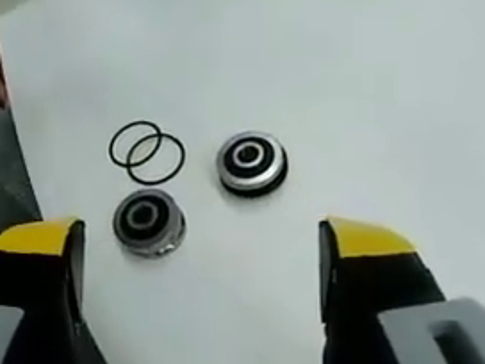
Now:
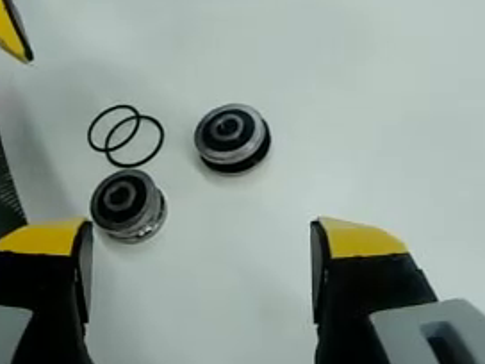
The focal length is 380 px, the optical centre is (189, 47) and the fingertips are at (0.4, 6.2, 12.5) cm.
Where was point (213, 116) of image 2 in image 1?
[234, 142]
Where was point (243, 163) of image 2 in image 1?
[262, 189]
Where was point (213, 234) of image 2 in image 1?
[230, 255]
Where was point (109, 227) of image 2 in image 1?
[130, 243]
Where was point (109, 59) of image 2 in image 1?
[127, 69]
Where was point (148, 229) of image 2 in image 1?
[169, 247]
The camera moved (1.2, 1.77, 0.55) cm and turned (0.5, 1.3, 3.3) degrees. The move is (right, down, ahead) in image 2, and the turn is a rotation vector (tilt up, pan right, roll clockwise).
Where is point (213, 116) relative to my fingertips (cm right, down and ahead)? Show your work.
Same point in image 1: (234, 142)
Lens distortion: small
Corrected for the turn = (234, 142) rotated by (-0.5, -1.3, -3.3) degrees = (231, 143)
Shift in y = 143 - 116 = 27 px
Pixels from centre = 143 - 47 = 96 px
Depth = (focal length * move down - pixels from centre * move ahead) / shift = (380 * 1.77 - 96 * 0.55) / 27 = (672.6 - 52.8) / 27 = 619.8 / 27 = 23.0 cm
Right of the camera = (x - centre x) * depth / focal length = (213 - 189) * 23.0 / 380 = 1.5 cm
Down from the camera = (y - centre y) * depth / focal length = (116 - 47) * 23.0 / 380 = 4.2 cm
From the fingertips = (right, down, depth) - fingertips = (1.5, 4.2, 23.0) - (0.4, 6.2, 12.5) = (1.1, -2.0, 10.5) cm
If I closed now, would that point be between the fingertips? no
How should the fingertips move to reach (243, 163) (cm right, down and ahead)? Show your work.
Same point in image 1: (262, 189)
Lens distortion: too large to triangulate
Depth ~ 20.1 cm
Right of the camera ~ 3.0 cm
Down from the camera ~ 6.4 cm
From the fingertips = (right, down, depth) - fingertips = (3.0, 6.4, 20.1) - (0.4, 6.2, 12.5) = (2.6, 0.2, 7.6) cm
If I closed now, would that point be between the fingertips? no
